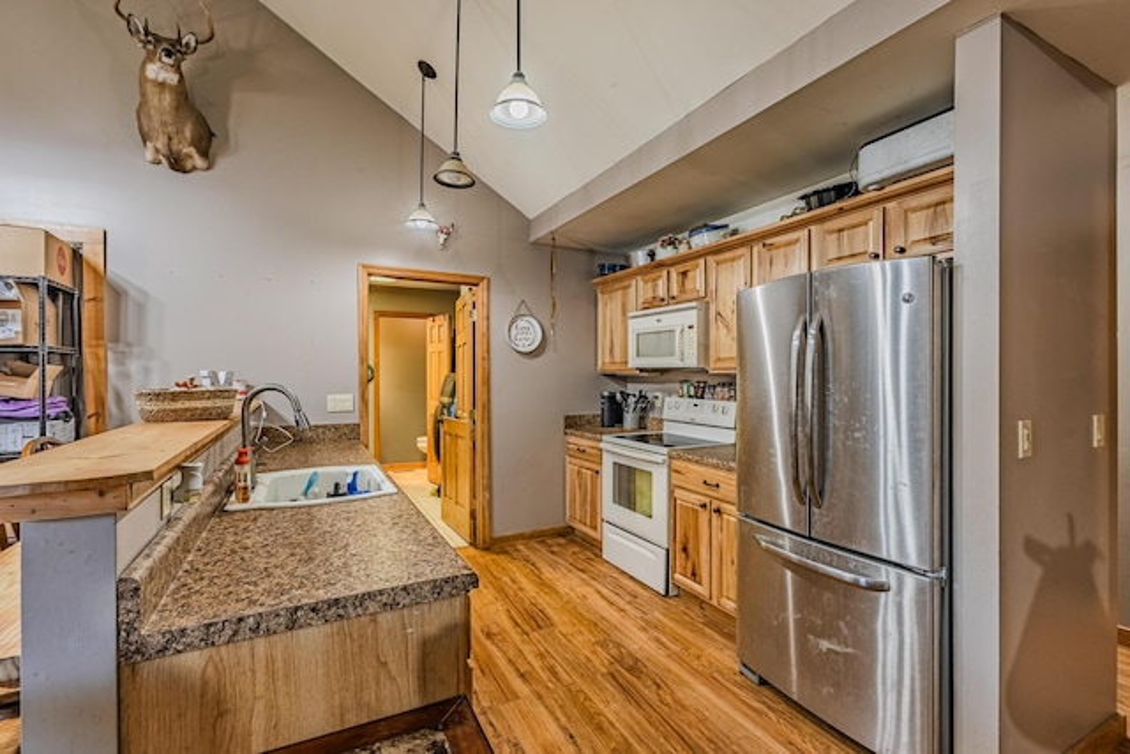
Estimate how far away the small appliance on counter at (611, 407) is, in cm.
433.2
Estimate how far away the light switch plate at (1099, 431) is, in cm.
190.6
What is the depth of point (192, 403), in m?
1.863
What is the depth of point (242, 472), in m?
1.879
